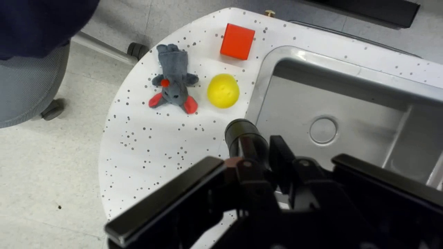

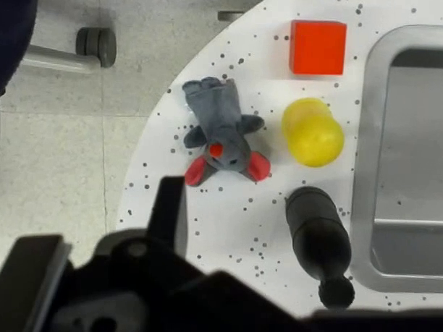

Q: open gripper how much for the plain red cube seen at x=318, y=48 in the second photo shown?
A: 31 millimeters
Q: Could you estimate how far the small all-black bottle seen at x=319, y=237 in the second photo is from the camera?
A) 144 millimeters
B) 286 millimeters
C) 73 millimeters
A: B
